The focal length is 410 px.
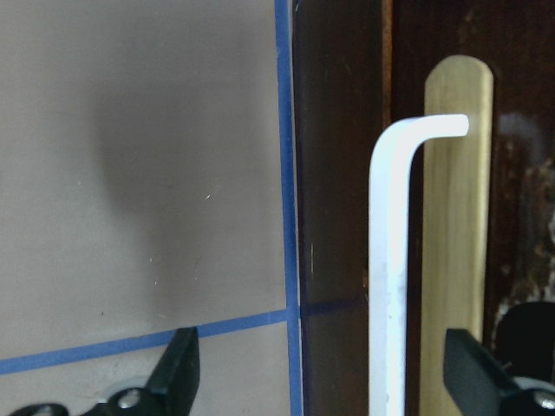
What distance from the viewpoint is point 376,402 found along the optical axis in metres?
0.15

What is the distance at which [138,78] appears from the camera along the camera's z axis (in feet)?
0.82

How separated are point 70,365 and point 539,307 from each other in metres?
0.27

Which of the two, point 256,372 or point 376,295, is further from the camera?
point 256,372

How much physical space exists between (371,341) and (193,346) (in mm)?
62

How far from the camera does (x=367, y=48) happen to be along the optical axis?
18.9 cm

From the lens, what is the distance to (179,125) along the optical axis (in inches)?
10.31

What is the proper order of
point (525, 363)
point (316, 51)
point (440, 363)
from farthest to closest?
1. point (316, 51)
2. point (440, 363)
3. point (525, 363)

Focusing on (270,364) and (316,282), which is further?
(270,364)

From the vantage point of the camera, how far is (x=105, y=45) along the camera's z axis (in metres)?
0.24

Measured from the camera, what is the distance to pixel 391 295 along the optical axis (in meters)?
0.14

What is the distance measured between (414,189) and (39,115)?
8.43 inches

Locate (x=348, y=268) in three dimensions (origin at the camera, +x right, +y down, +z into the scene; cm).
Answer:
(3.6, 3.5, 23.1)

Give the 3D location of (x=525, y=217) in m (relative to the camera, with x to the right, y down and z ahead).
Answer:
(0.072, 0.003, 0.121)

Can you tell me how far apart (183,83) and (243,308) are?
0.524 feet

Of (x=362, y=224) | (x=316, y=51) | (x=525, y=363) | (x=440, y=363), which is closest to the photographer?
(x=525, y=363)

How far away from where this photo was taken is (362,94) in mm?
197

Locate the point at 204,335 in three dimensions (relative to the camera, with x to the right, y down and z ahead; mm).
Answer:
(-57, 91, 287)

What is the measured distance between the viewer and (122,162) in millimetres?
255

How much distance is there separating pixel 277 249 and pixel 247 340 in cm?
7.1

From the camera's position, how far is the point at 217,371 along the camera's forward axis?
29.4 cm

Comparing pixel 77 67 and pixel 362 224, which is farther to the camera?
pixel 77 67

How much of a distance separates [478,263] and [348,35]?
13.0cm
